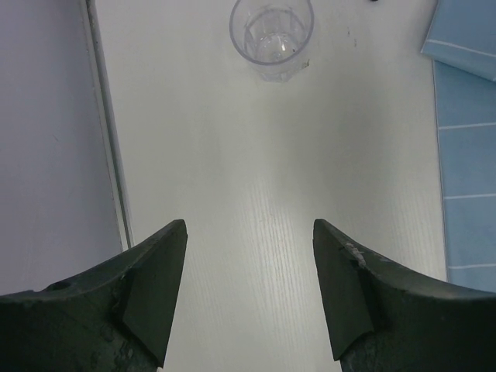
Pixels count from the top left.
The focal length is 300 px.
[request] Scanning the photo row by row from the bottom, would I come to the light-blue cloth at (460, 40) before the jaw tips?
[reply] No.
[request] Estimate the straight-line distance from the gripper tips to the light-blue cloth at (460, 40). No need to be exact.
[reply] 14 inches.
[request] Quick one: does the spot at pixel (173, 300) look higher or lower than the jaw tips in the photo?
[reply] Lower.
